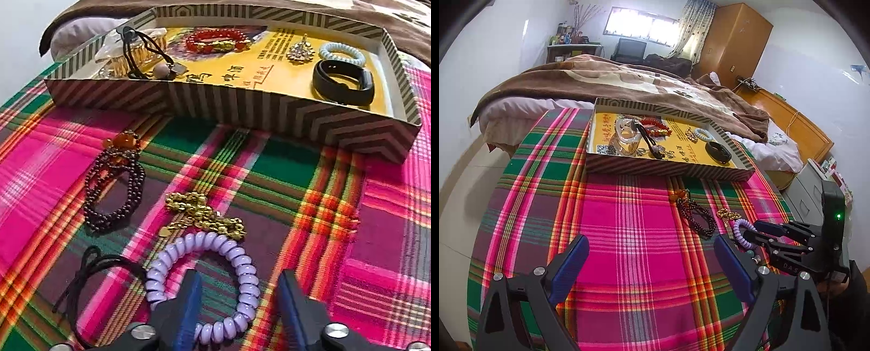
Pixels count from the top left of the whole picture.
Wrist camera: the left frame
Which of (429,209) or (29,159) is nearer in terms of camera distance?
(429,209)

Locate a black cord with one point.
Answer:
(92, 285)

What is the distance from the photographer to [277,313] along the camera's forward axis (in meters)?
0.11

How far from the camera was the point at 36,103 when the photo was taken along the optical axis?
27.9cm

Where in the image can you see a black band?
[341,81]

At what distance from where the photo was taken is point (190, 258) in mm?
136

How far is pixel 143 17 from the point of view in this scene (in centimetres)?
35.7

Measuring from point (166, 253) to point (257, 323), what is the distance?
0.178 feet

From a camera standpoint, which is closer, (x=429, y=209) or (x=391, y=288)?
(x=391, y=288)

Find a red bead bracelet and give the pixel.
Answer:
[214, 39]

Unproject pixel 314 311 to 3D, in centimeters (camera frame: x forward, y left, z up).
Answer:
(8.4, -3.3, -4.6)

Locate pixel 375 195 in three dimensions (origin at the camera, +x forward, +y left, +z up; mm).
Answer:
(151, -97, -10)

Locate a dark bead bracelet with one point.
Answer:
[112,188]

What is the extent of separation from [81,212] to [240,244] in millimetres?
101

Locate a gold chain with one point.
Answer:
[206, 214]

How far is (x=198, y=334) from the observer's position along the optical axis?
0.350 feet

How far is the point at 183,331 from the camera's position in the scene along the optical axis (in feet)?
0.26

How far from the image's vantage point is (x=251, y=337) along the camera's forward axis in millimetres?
106

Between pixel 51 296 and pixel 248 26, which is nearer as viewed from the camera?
pixel 51 296

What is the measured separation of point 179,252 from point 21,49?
4.878 ft

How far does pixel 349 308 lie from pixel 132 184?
0.14 meters

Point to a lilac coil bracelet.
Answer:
(214, 289)

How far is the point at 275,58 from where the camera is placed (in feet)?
0.89
